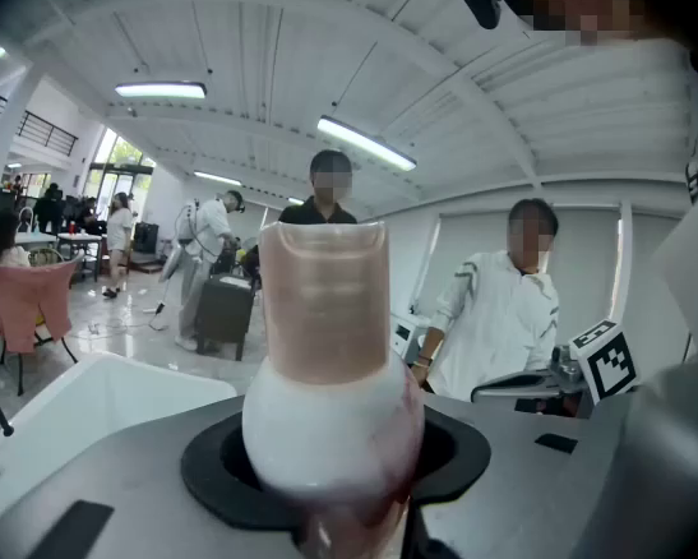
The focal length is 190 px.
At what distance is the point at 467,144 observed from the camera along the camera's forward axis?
5.864 ft

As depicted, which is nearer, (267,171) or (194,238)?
(194,238)

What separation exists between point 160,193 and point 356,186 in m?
4.904

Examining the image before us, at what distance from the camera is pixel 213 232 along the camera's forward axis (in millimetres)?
1553

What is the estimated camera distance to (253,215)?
15.964 ft

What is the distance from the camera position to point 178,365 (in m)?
1.190

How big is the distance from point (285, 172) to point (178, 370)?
3.796 meters

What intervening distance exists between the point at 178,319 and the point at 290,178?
3.413 meters

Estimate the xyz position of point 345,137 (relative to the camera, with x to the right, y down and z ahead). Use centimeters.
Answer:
(-1.3, -146.6, 175.8)

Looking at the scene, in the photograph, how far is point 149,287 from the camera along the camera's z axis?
2.175 metres

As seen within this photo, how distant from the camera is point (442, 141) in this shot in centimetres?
188.5

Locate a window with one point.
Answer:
(124, 158)

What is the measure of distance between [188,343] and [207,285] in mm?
686

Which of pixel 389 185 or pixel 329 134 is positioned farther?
pixel 389 185

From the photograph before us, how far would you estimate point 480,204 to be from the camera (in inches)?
93.82

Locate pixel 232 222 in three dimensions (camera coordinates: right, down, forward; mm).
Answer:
(-3136, -1610, 4651)

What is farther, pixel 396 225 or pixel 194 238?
pixel 396 225

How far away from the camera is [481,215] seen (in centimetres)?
248.8
